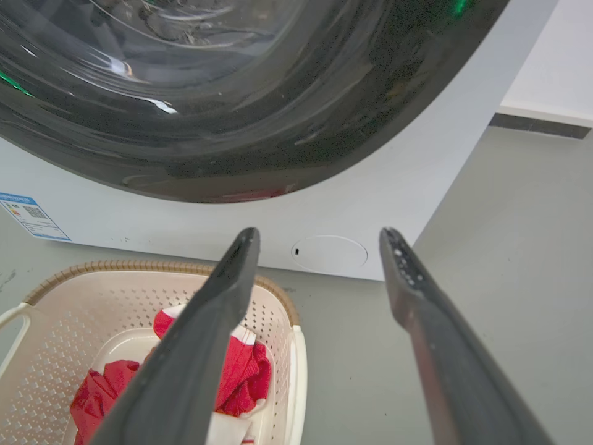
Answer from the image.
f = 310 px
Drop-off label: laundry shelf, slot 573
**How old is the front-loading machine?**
The photo can't show how old the machine is.

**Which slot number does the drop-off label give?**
Slot 573.

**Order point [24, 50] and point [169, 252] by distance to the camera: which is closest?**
point [24, 50]

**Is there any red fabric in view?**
Yes, there is red fabric in view.

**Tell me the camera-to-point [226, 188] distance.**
28.3 cm

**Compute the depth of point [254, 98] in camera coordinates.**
24.0 cm

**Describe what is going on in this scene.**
A gripper with two dark fingers is held in front of a white machine with a large round dark door. A pale basket with red and white fabric in it sits on a grey floor at the lower left.

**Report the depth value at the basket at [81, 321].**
39.5 cm

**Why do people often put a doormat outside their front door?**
It lets people wipe dirt and water off their shoes before they come inside.

